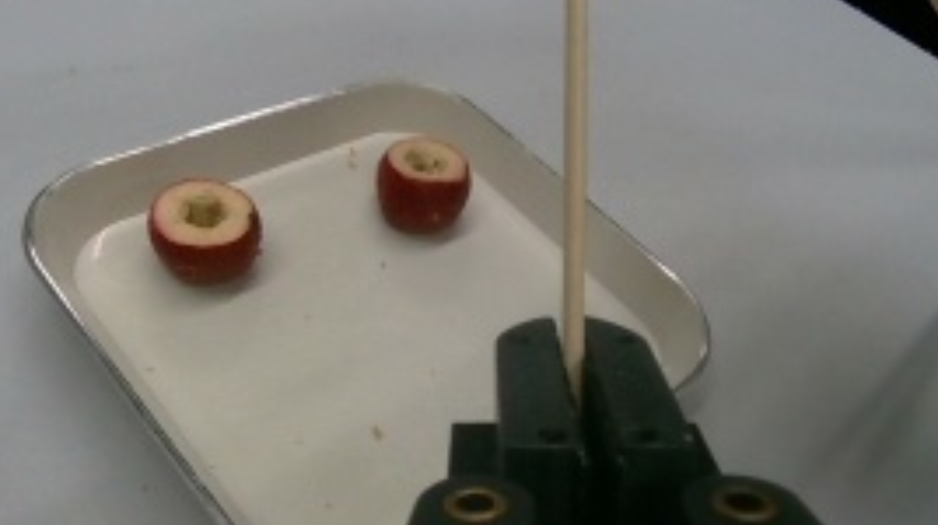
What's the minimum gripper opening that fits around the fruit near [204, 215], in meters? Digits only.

0.028

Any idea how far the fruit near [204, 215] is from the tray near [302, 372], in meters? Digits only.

0.053

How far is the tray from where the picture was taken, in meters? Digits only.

0.199

